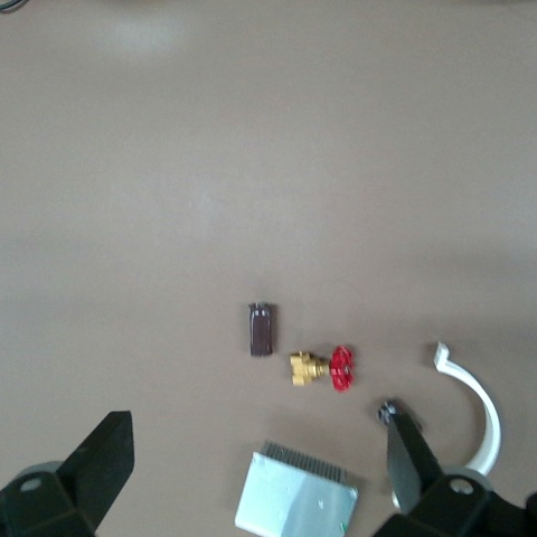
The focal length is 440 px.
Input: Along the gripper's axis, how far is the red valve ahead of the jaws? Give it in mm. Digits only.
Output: 322
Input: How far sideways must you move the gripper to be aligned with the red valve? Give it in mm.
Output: 72 to the right
